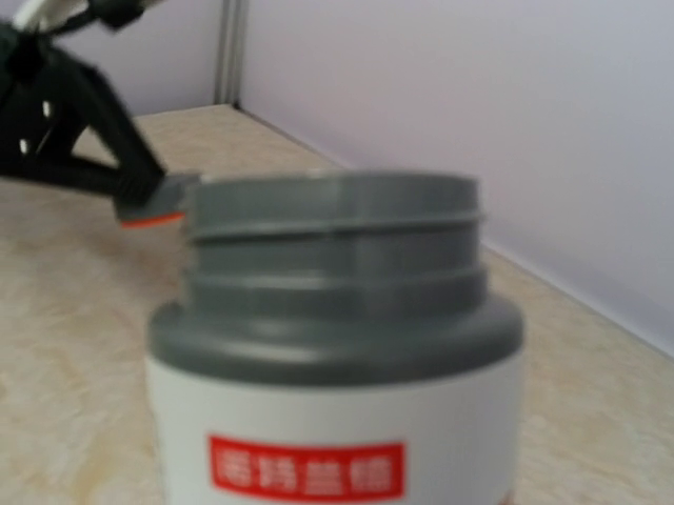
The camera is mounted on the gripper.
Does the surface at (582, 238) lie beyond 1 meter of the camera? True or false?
False

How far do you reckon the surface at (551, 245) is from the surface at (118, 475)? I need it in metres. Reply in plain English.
Roughly 0.520 meters.

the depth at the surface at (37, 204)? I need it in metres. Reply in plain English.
It's roughly 0.541 meters from the lens.

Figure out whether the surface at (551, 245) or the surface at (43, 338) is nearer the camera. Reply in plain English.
The surface at (43, 338) is in front.

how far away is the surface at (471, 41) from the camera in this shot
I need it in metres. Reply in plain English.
Depth: 0.611 meters.

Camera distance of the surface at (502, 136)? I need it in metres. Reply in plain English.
It's about 0.619 meters away.

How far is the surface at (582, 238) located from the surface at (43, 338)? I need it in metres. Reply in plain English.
Straight line: 0.554 meters.

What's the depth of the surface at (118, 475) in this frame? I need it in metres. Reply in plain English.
Roughly 0.303 meters.

